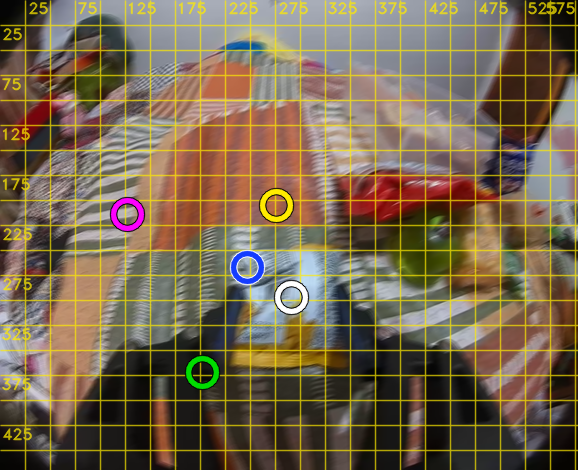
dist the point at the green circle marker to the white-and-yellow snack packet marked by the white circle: 6 centimetres.
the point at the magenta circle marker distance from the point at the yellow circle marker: 17 centimetres.
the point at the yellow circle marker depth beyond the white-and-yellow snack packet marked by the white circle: 6 centimetres.
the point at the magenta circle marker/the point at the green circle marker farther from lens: The point at the magenta circle marker.
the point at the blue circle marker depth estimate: 12 centimetres.
